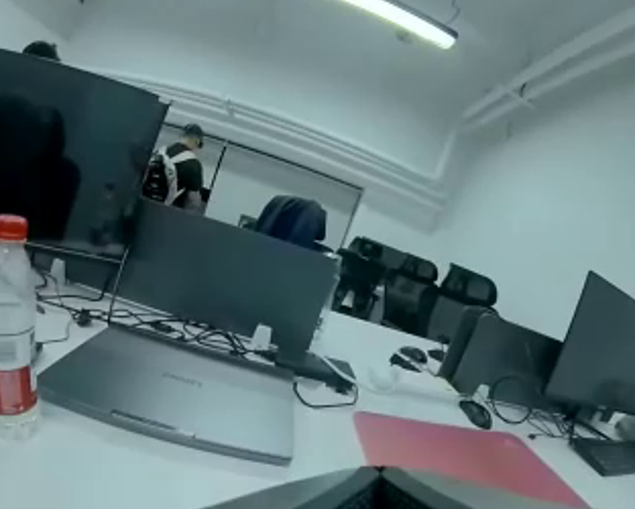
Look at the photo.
Query: From this vantage point, how far off is the mat at [473, 459], in meters? Digits only. Write 'missing' for anything that's not in the picture.
Result: 0.44
